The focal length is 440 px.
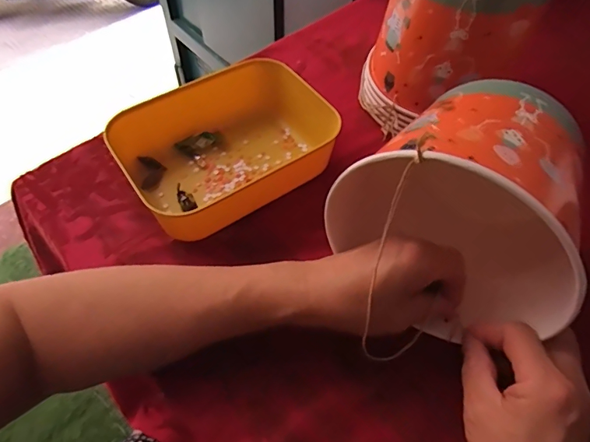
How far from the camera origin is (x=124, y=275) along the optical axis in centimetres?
31.0

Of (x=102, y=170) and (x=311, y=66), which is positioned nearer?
(x=102, y=170)

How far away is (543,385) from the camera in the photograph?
0.251 meters

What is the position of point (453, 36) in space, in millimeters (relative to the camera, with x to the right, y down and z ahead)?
(136, -158, 379)

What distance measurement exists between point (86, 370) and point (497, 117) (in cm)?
31.9

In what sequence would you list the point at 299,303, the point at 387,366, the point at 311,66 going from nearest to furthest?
the point at 299,303 < the point at 387,366 < the point at 311,66

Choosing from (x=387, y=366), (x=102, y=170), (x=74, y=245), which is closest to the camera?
(x=387, y=366)

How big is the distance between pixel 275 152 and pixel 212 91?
87 mm

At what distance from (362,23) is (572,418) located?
0.524 meters

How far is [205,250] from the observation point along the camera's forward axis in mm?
392

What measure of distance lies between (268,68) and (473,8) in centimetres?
19.7

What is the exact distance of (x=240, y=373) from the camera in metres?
0.321

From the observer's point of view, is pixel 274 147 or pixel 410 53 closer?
pixel 410 53

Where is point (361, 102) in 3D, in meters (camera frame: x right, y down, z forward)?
(0.074, -0.132, 0.491)

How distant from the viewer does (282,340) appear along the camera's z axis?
333 millimetres

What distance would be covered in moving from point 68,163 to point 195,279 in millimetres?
230

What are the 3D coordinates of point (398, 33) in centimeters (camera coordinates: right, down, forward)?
(9.9, -17.8, 41.7)

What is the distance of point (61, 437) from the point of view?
1036 millimetres

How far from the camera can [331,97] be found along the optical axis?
0.492 metres

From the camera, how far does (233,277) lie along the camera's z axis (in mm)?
306

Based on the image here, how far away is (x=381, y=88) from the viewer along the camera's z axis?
0.458 metres

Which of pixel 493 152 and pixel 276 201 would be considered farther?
pixel 276 201

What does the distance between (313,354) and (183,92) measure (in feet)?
0.893
